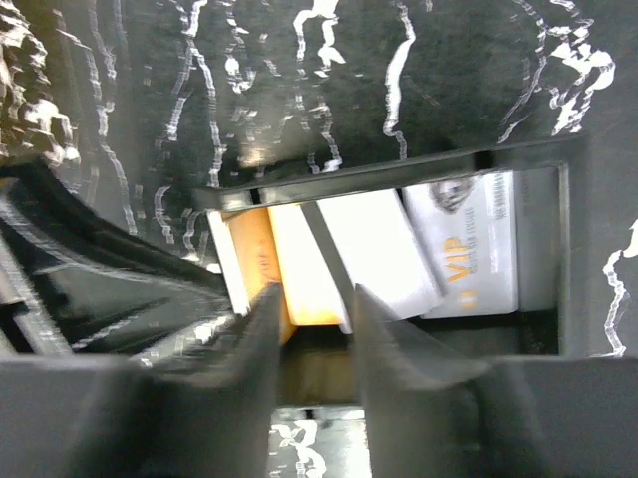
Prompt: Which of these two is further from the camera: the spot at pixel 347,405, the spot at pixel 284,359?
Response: Looks like the spot at pixel 284,359.

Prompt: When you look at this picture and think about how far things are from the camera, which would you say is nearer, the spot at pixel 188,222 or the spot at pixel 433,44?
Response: The spot at pixel 433,44 is in front.

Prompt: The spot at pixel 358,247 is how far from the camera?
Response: That's 22.2 cm.

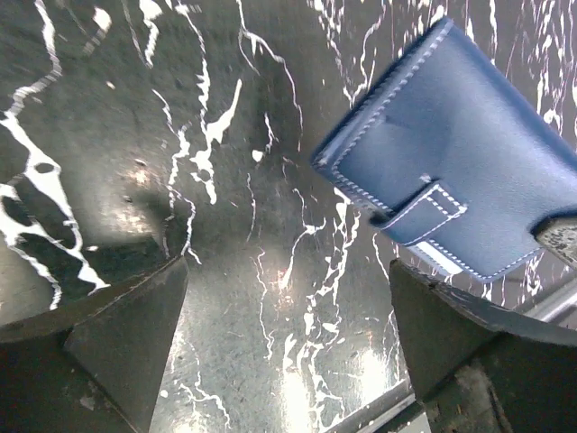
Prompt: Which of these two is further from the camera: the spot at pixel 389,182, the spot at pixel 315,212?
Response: Looks like the spot at pixel 315,212.

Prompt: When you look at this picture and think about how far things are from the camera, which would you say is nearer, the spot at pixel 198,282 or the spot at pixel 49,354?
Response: The spot at pixel 49,354 is in front.

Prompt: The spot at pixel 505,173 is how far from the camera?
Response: That's 13.9 cm.

